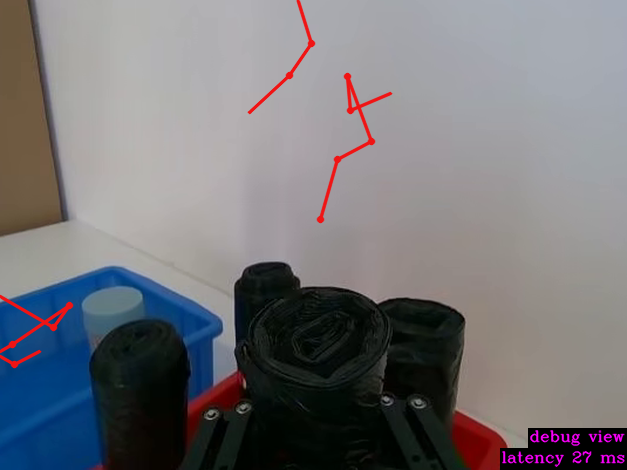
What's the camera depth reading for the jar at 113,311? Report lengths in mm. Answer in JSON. {"answer_mm": 377}
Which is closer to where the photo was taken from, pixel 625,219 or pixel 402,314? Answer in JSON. {"answer": "pixel 402,314"}
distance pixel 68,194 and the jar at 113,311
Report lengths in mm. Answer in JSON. {"answer_mm": 505}
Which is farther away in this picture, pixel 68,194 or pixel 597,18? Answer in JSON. {"answer": "pixel 68,194"}
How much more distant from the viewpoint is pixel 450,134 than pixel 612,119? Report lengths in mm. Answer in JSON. {"answer_mm": 67}
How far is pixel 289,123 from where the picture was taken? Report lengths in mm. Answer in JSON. {"answer_mm": 451}
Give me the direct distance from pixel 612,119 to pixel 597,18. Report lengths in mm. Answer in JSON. {"answer_mm": 62}
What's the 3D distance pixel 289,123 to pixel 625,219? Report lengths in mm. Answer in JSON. {"answer_mm": 288}
